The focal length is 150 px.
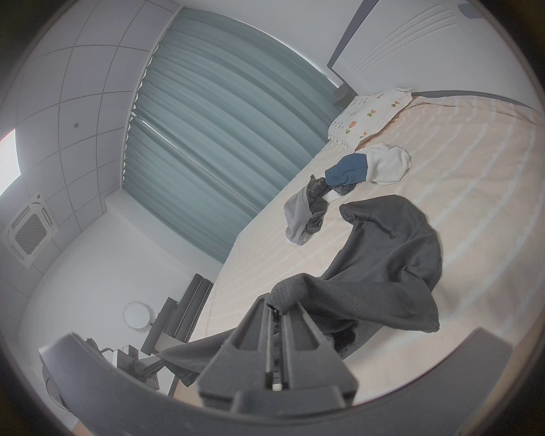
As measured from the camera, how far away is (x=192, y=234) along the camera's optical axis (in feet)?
8.404

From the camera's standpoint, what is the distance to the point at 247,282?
74.4 cm

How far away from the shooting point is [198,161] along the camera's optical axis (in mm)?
1725

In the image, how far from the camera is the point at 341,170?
481mm

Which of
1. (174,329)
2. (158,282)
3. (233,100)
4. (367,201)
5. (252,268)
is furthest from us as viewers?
(158,282)

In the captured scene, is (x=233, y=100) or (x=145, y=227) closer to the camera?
(x=233, y=100)

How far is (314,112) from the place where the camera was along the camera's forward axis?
1255 millimetres

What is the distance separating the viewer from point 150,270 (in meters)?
2.166

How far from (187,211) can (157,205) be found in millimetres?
714

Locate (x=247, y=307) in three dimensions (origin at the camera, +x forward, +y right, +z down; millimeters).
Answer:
(580, -107, 389)

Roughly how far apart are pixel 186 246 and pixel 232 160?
6.539 ft

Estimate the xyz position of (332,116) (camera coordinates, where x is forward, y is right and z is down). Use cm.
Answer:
(128.8, 64.3, -107.0)

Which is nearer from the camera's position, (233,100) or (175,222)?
(233,100)

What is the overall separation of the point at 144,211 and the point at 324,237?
3333 millimetres

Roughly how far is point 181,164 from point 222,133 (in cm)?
78.3

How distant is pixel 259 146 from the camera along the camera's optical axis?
1529 mm

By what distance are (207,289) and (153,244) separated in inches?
51.53

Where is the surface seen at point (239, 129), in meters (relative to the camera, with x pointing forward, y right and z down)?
(1.449, -0.355, -0.979)

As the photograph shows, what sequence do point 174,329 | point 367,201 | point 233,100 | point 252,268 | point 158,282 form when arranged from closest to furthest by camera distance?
point 367,201, point 252,268, point 233,100, point 174,329, point 158,282

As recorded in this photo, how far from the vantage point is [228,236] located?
2.410m

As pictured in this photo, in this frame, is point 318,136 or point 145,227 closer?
point 318,136

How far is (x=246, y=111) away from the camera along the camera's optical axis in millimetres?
1326

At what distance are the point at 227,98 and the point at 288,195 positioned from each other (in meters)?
1.263
